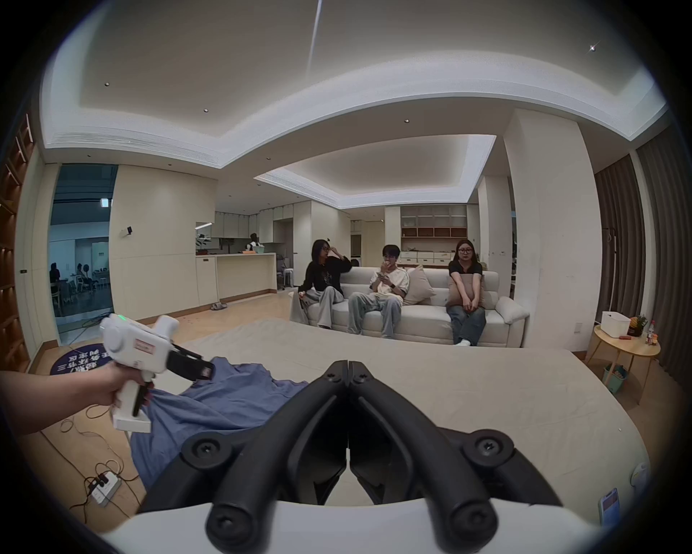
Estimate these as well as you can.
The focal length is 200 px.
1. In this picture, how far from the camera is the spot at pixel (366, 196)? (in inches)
224.8 inches or so.
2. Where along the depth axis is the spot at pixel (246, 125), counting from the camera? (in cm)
The camera is 201.3 centimeters from the spot at pixel (246, 125).
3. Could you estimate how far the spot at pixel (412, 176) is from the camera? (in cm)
Close to 405.7 centimeters.
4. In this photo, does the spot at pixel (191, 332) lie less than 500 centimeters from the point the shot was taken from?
yep
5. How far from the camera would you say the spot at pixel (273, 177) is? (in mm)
It's about 3592 millimeters away.
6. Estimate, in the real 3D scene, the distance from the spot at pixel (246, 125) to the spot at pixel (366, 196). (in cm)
My estimate is 418.0 centimeters.
